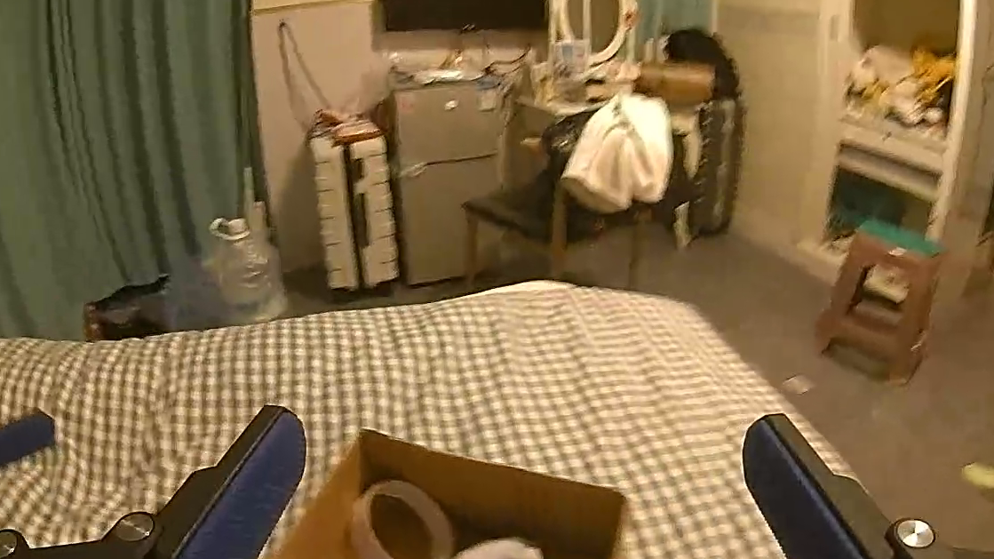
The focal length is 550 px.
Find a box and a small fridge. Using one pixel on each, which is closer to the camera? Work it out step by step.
Box: at (489, 500), depth ≈ 40.8 cm
Small fridge: at (445, 123), depth ≈ 205.2 cm
Depths: 40.8 < 205.2
Answer: box
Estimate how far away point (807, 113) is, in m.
2.262
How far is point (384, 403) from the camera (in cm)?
56.8
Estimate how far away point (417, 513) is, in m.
0.419
